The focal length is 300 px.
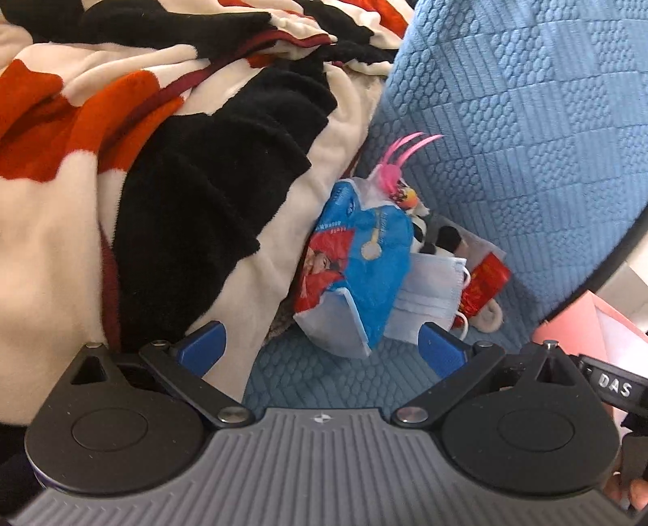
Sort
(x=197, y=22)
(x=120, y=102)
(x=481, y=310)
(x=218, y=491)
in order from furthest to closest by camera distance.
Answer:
(x=481, y=310) → (x=197, y=22) → (x=120, y=102) → (x=218, y=491)

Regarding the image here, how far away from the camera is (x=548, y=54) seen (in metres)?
0.191

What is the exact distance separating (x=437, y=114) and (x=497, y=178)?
100mm

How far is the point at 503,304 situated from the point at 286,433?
0.383 m

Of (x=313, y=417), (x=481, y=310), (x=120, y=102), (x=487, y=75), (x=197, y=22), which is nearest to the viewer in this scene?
(x=313, y=417)

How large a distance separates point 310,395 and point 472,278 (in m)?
0.240

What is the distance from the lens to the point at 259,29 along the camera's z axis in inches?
8.25

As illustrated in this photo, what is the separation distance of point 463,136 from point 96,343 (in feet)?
1.100

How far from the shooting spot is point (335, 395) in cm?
21.3

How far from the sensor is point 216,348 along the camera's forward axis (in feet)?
0.401

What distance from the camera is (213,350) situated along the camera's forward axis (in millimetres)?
119

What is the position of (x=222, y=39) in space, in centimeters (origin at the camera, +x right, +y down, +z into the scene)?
(-8.5, -17.8, 19.5)

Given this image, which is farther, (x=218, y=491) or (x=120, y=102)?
(x=120, y=102)

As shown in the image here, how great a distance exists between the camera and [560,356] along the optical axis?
0.255 feet

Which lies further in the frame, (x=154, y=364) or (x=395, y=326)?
(x=395, y=326)

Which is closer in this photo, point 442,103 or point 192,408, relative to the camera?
point 192,408

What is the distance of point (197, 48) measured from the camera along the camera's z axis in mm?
185

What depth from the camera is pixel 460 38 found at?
0.698 feet

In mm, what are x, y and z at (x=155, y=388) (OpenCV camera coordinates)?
(-52, 41, 77)

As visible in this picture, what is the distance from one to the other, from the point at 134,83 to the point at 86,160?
71 mm

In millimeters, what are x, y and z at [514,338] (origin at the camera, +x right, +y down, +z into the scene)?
(229, 101, 308)

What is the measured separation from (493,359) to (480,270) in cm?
28.9

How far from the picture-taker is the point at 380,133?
0.290 metres
